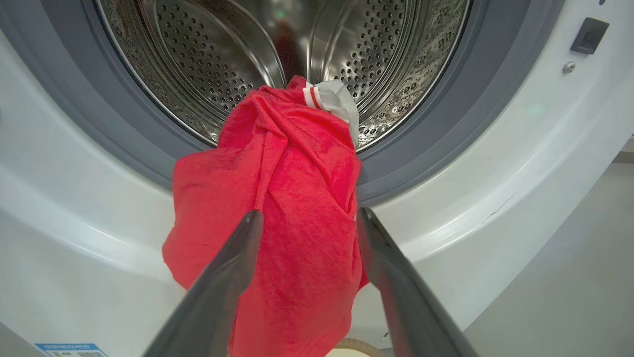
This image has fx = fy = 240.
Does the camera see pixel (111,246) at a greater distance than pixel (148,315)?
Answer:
No
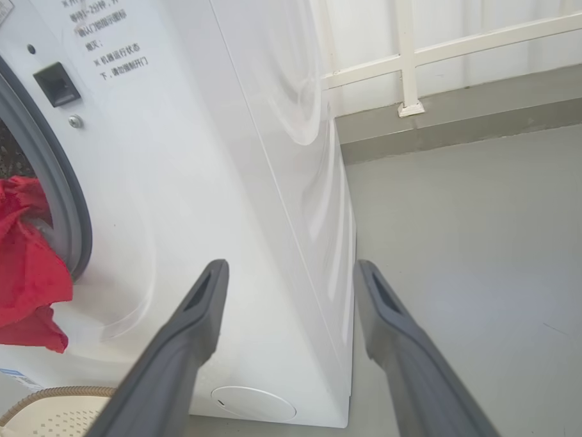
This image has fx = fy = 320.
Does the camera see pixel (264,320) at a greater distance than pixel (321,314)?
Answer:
No
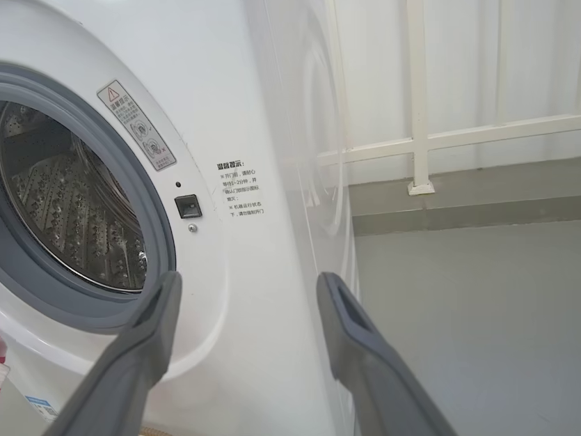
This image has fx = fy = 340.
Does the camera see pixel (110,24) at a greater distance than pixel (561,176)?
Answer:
No
